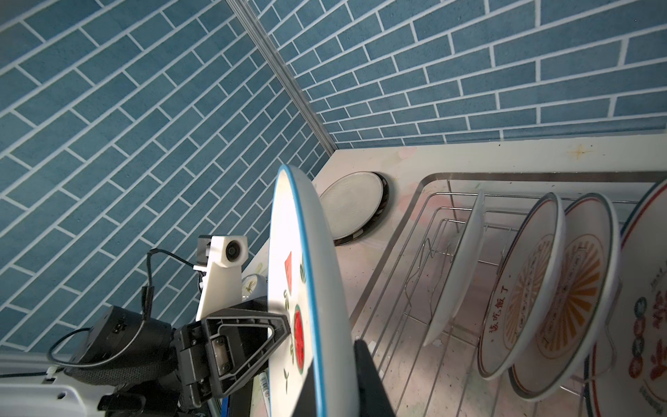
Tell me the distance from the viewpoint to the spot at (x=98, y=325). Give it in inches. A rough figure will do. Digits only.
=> 9
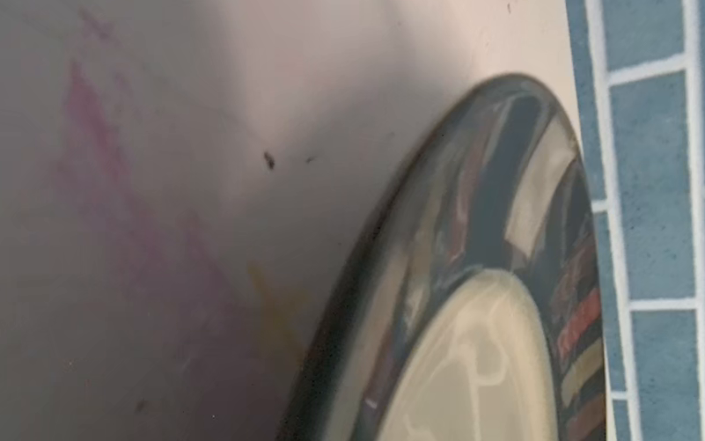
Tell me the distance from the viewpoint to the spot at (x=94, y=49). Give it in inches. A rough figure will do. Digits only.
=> 3
